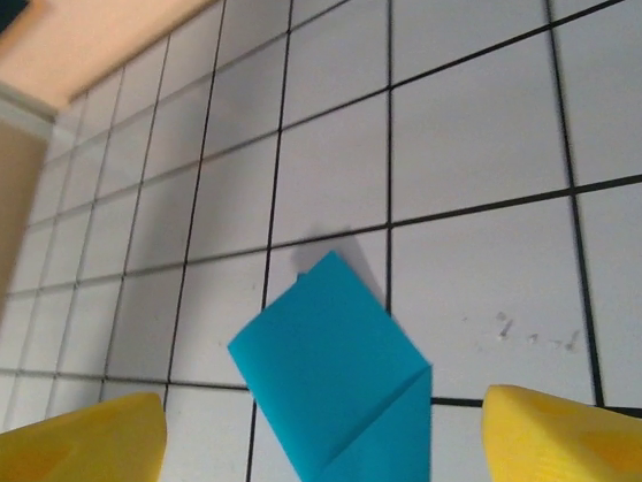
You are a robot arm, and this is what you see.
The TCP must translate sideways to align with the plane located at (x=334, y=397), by 0.4 inches to the right.
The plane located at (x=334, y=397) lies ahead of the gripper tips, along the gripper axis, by 4.9 inches.
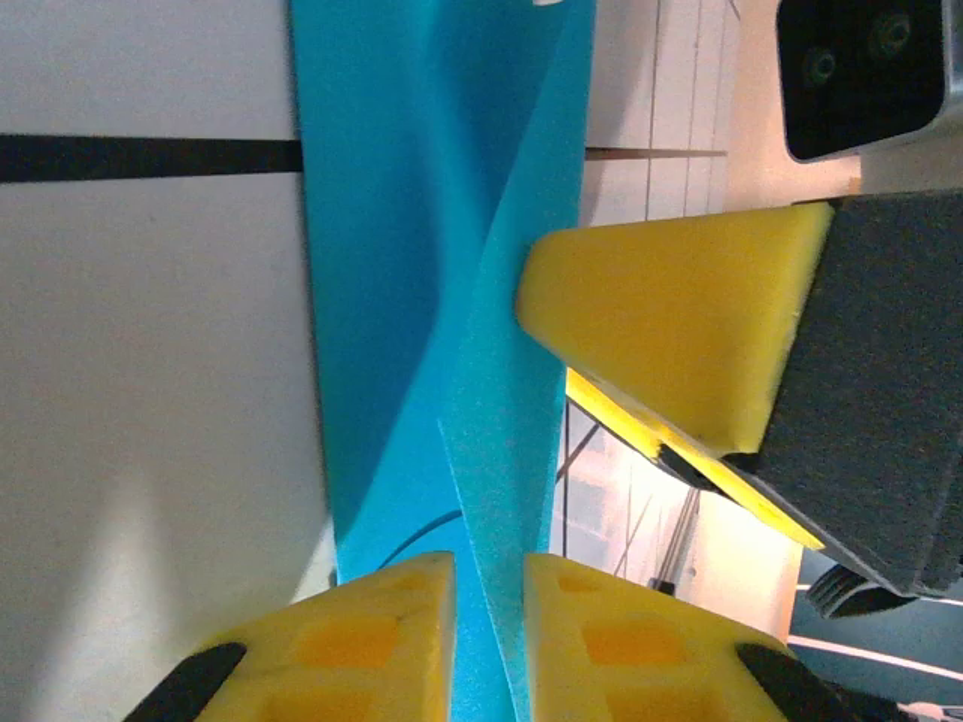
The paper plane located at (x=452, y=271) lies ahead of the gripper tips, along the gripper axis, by 1.5 inches.
